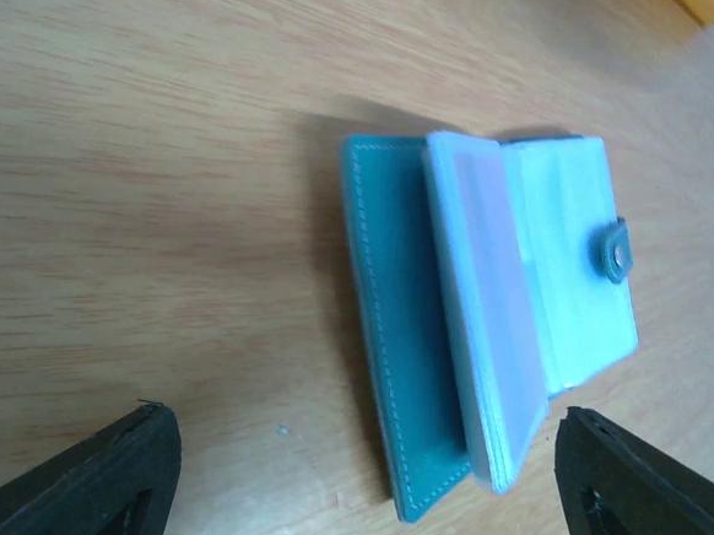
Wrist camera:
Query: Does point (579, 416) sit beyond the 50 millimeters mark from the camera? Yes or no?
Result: yes
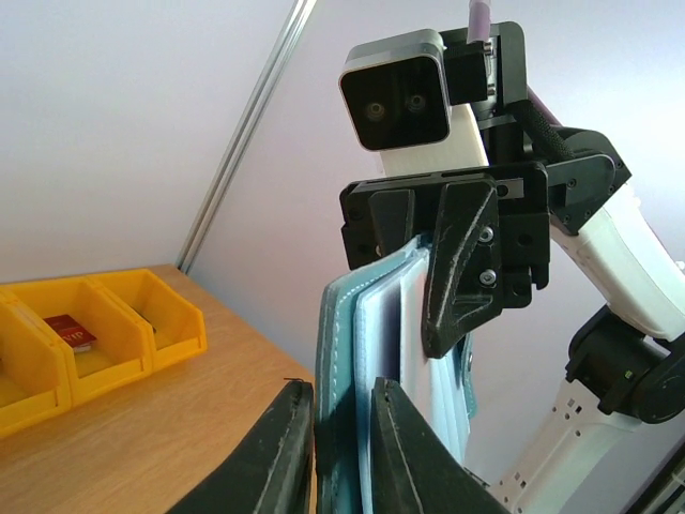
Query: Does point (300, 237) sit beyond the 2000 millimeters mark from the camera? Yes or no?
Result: no
